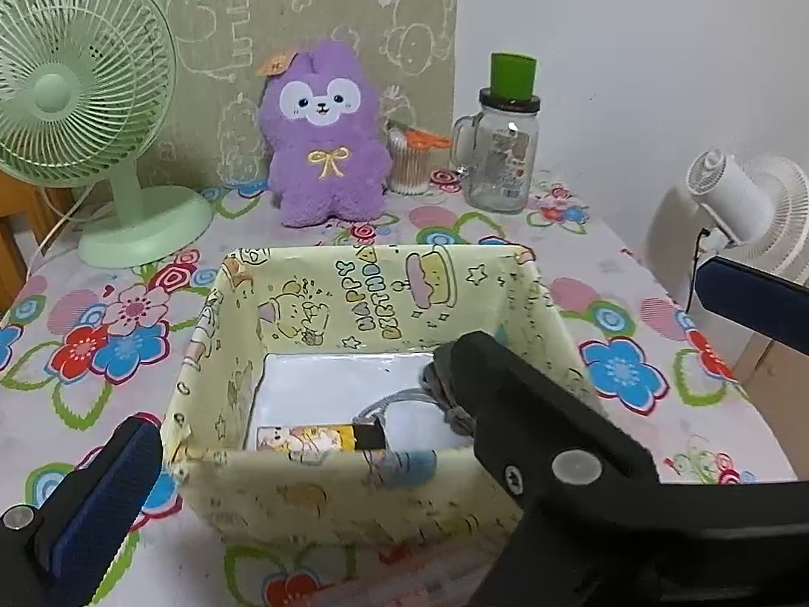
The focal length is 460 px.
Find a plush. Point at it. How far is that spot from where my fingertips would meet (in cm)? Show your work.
Where the fingertips would meet: pixel (347, 410), depth ≈ 13.1 cm
Plush: pixel (316, 120), depth ≈ 46.7 cm
Forward = object depth - fingertip depth = 46.7 - 13.1 = 33.6 cm
Right of the fingertips ≈ -3.4 cm
Down from the fingertips ≈ -21.9 cm
Total distance = √(forward² + right² + down²) = √(33.6² + (-3.4)² + (-21.9)²) = 40.3 cm
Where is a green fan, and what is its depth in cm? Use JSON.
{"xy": [69, 59], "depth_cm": 28.5}
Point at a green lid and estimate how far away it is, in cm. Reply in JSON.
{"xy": [514, 72], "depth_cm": 42.4}
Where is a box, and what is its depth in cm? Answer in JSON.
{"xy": [370, 297], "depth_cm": 29.7}
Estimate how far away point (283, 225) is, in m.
0.504
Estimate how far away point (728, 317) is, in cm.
11.4
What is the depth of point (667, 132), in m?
0.614
